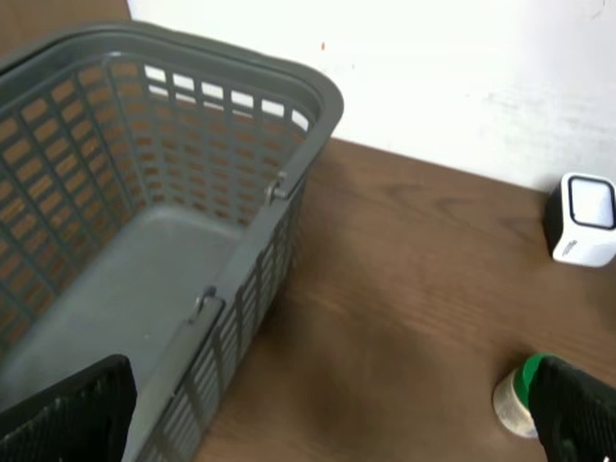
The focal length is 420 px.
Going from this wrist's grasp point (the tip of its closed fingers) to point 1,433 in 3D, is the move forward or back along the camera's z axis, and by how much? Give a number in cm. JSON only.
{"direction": "back", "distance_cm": 3.2}

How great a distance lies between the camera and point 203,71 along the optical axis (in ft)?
1.44

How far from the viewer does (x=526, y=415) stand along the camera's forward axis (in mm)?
420

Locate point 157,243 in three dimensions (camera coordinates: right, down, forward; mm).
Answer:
(-209, 17, 591)

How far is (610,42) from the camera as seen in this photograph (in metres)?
0.53

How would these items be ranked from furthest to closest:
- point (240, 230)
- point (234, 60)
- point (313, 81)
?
1. point (240, 230)
2. point (234, 60)
3. point (313, 81)

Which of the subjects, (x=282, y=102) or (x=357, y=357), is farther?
(x=357, y=357)

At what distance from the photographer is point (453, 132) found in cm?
69.9

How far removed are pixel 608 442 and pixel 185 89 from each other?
478 mm

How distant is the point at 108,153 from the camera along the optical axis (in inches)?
20.38

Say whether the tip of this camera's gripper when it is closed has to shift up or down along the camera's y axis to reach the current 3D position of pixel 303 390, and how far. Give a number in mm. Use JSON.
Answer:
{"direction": "down", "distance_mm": 153}

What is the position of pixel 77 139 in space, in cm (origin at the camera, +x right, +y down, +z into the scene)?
(-25.2, -10.1, 46.8)

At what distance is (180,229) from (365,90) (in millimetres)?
375

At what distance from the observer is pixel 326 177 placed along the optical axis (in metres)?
0.71

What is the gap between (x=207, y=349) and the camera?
0.883ft

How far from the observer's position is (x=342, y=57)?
2.198ft

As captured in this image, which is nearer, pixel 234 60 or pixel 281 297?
pixel 234 60

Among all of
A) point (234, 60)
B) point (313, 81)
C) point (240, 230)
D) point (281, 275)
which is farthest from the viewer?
point (240, 230)

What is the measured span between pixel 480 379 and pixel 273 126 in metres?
0.39

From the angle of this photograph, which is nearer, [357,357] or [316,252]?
[357,357]

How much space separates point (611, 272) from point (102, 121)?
738 mm

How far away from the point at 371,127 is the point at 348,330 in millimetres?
382

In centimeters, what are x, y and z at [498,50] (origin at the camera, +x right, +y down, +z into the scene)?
(27.5, -26.0, 58.4)

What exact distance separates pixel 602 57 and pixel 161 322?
2.235ft

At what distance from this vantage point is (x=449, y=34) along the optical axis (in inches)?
23.27

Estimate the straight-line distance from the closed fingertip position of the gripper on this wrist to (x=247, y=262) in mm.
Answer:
184

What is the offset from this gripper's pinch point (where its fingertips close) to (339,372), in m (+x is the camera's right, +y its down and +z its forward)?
(0.034, 0.137, 0.406)
